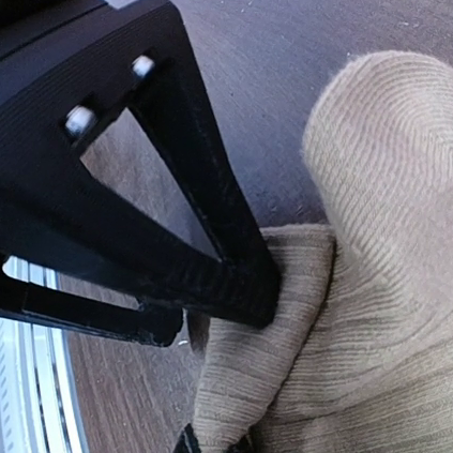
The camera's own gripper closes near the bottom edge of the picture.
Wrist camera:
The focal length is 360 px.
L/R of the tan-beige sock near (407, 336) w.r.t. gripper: Right.
